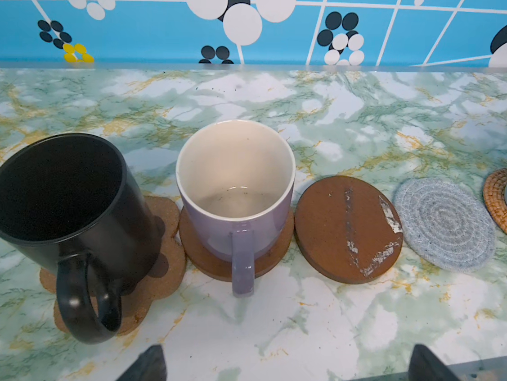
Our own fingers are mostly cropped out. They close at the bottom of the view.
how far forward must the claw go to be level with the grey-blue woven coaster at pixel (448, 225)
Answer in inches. 8.0 in or so.
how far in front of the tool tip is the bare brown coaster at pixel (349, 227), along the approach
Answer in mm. Roughly 190 mm ahead of the tips.
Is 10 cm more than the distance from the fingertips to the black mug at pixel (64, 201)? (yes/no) no
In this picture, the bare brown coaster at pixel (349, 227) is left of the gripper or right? The bare brown coaster at pixel (349, 227)? right.
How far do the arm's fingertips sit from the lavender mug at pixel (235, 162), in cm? The lavender mug at pixel (235, 162) is 19.9 cm away.
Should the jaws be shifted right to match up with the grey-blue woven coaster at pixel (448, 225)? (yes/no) yes
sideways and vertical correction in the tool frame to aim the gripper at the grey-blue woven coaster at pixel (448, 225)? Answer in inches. In the tool frame, pointing the fingers straight at the grey-blue woven coaster at pixel (448, 225) calls for a shift of 6.8 in to the right and 3.5 in down.
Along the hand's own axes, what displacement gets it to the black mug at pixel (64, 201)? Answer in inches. In gripper coordinates, the offset from the fingertips to the black mug at pixel (64, 201) is 6.8 in to the left, 1.1 in down and 5.9 in forward.
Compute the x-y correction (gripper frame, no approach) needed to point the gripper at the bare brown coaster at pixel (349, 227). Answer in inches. The sideways and vertical offset from the gripper's axis to the bare brown coaster at pixel (349, 227) is 2.6 in to the right and 3.2 in down.
